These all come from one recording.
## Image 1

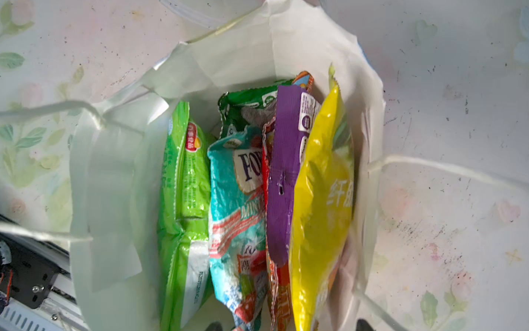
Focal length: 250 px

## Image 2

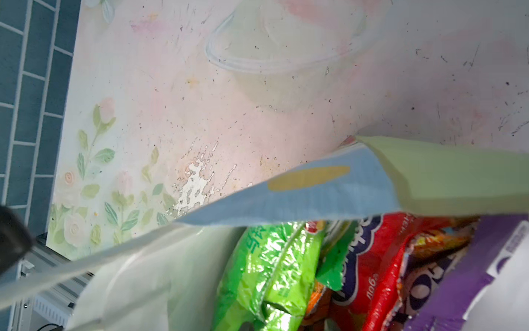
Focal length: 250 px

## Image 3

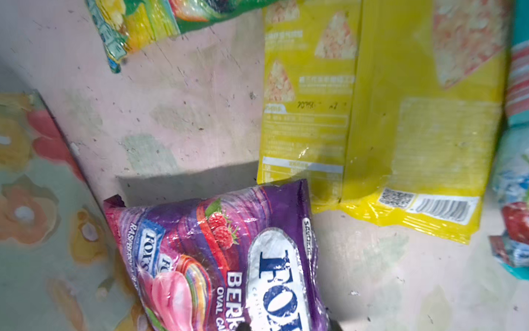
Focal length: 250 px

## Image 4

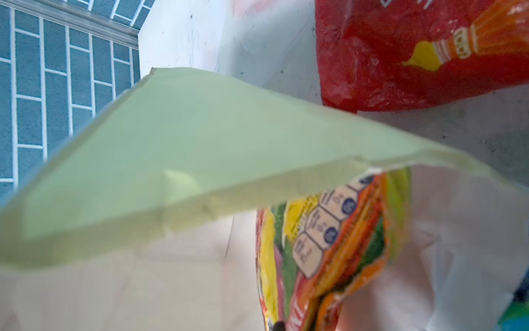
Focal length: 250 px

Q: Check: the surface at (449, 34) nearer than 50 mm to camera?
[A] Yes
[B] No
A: [B] No
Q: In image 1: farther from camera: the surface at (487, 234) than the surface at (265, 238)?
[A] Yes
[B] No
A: [A] Yes
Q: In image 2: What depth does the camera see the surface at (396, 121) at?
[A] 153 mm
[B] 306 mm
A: [B] 306 mm
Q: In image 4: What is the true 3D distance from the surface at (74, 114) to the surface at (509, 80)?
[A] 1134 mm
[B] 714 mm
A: [B] 714 mm
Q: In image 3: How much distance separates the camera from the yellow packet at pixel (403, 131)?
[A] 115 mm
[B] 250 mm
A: [A] 115 mm
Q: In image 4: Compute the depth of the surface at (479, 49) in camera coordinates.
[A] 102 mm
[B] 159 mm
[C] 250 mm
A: [A] 102 mm
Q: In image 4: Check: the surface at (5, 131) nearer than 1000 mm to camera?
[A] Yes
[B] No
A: [A] Yes
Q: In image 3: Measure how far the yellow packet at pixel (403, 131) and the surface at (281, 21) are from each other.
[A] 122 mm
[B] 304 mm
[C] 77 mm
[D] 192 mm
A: [C] 77 mm
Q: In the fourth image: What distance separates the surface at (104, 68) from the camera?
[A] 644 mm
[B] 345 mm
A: [A] 644 mm
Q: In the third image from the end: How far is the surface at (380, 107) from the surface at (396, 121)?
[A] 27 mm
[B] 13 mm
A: [A] 27 mm
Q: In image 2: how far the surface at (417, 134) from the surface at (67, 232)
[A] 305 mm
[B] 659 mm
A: [B] 659 mm
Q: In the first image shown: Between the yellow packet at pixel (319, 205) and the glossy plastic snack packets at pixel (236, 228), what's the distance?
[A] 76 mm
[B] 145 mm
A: [A] 76 mm
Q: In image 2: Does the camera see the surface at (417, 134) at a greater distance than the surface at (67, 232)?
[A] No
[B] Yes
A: [A] No
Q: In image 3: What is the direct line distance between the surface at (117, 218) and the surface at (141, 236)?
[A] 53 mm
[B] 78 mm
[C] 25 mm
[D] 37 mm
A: [C] 25 mm
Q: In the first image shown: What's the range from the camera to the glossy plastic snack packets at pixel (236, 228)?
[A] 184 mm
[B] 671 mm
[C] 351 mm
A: [A] 184 mm
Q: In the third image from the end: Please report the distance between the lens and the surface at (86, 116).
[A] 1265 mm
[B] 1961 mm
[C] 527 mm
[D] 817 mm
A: [C] 527 mm
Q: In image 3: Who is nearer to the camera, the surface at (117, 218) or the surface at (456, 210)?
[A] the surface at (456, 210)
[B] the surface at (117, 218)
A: [A] the surface at (456, 210)
